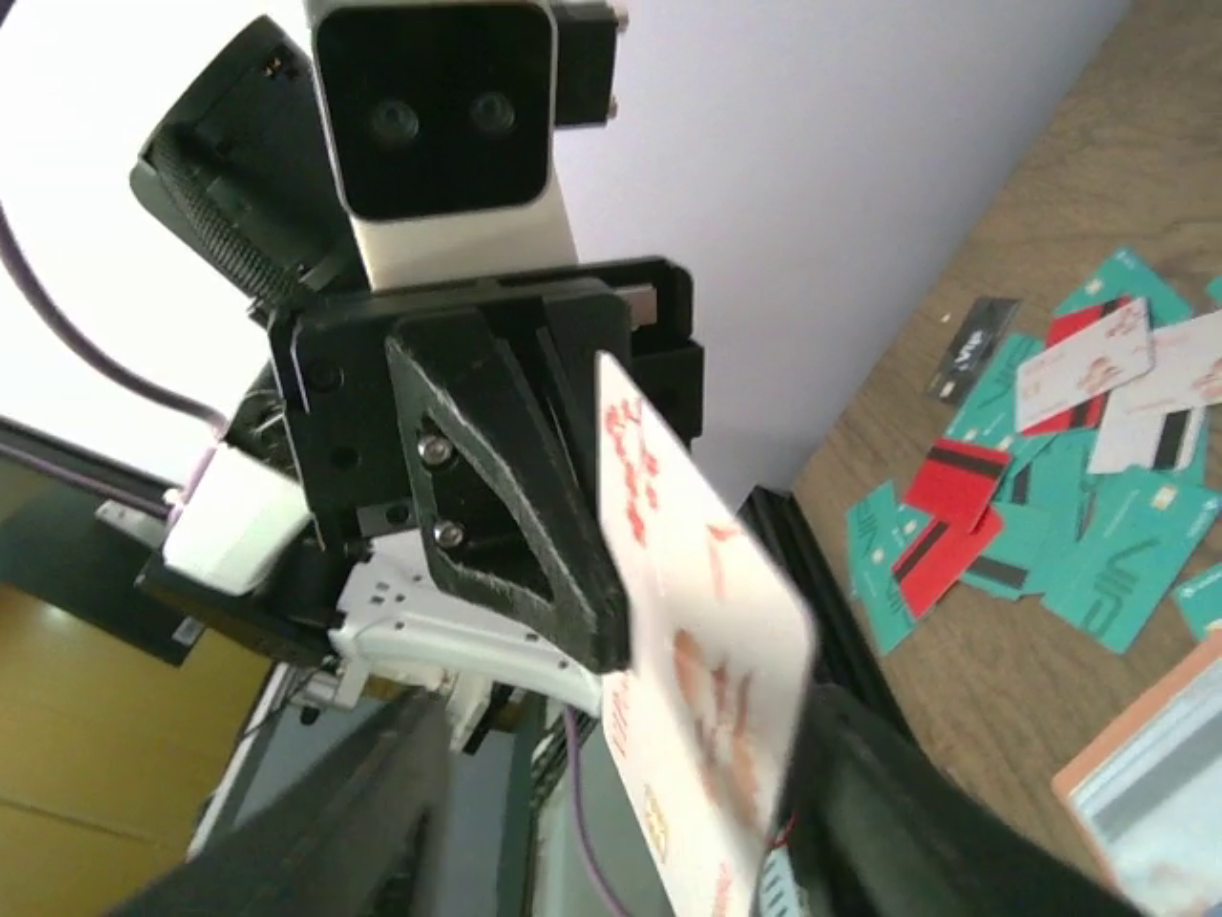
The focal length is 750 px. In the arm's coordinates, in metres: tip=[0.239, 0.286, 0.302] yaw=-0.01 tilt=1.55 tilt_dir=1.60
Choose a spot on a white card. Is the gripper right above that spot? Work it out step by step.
White card: pixel (1110, 352)
Spot straight below the gripper: (671, 749)
Gap right in the image ≈ 0.081 m
Gap up in the image ≈ 0.339 m
Image right, in the arm's axes = (cos(yaw), sin(yaw)) = (cos(-0.01), sin(-0.01)) = (1.000, -0.010)
Image up, in the arm's axes = (-sin(yaw), cos(yaw)) = (0.010, 1.000)
Move = gap right × image right + gap up × image up = 0.081 × (1.000, -0.010) + 0.339 × (0.010, 1.000) = (0.084, 0.338) m
Goal = tip + move = (0.239, 0.286) + (0.084, 0.338) = (0.323, 0.624) m
Distance to move = √(0.084² + 0.338²) = 0.348 m
Lined up (within 0.02 m)? 0.348 ≥ 0.02, so no
